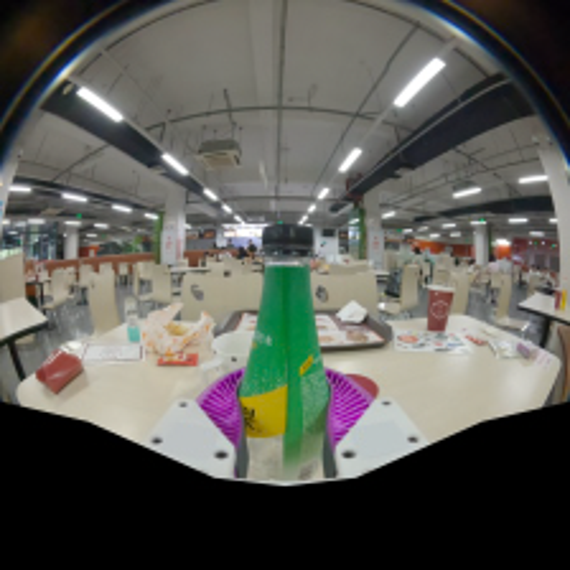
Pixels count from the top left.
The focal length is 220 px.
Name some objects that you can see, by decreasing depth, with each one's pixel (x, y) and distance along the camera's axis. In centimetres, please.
- beige chair: [164, 293]; 222.9 cm
- beige chair: [410, 273]; 190.1 cm
- beige chair: [459, 281]; 133.0 cm
- beige chair: [103, 306]; 103.0 cm
- beige chair: [326, 291]; 88.0 cm
- beige chair: [199, 293]; 83.5 cm
- crumpled white napkin: [352, 314]; 62.5 cm
- brown serving tray: [232, 321]; 58.2 cm
- red paper cup: [438, 298]; 49.7 cm
- crumpled food wrapper: [161, 334]; 38.2 cm
- red packet: [174, 360]; 37.1 cm

